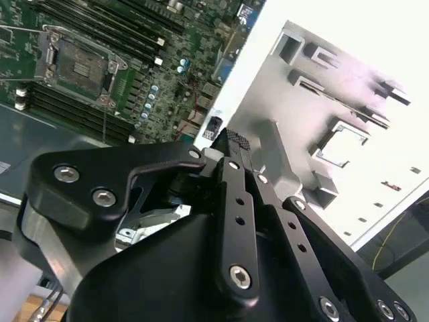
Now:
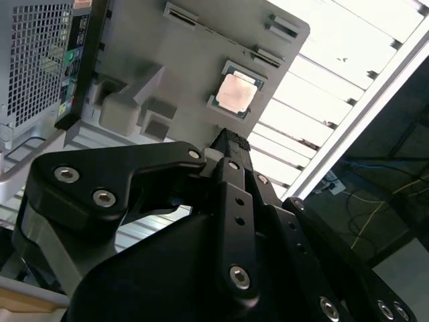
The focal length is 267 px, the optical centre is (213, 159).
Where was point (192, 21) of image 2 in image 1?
[316, 91]
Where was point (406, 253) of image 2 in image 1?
[426, 262]
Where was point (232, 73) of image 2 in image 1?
[341, 131]
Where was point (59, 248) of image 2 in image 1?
on the gripper
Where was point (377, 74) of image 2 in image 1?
out of view
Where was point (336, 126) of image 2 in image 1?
[420, 172]
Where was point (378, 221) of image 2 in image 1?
[399, 230]
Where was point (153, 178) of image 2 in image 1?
on the gripper
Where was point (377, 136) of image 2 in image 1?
hidden
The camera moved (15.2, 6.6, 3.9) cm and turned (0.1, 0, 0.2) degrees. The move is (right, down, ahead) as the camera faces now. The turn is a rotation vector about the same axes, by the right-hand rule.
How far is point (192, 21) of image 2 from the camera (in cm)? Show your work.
Same point in image 1: (316, 91)
Lens distortion: small
Without the rotation = (316, 91) rotated by (-0.1, 0, -0.2) degrees = (316, 91)
Disparity in x = 316 - 192 = 124 px
Pixels from centre = 316 - 213 = 103 px
Depth = (focal length · move right - pixels from centre · move ahead) / disparity = (267 · 15.2 - 103 · 3.9) / 124 = (4058.4 - 401.7) / 124 = 3656.7 / 124 = 29.5 cm
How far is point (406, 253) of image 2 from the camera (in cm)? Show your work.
Same point in image 1: (426, 262)
Lens distortion: small
Without the rotation = (426, 262) rotated by (-0.1, 0, -0.2) degrees = (427, 262)
Disparity in x = 427 - 406 = 21 px
Pixels from centre = 427 - 213 = 214 px
Depth = (focal length · move right - pixels from centre · move ahead) / disparity = (267 · 15.2 - 214 · 3.9) / 21 = (4058.4 - 834.6) / 21 = 3223.8 / 21 = 153.5 cm
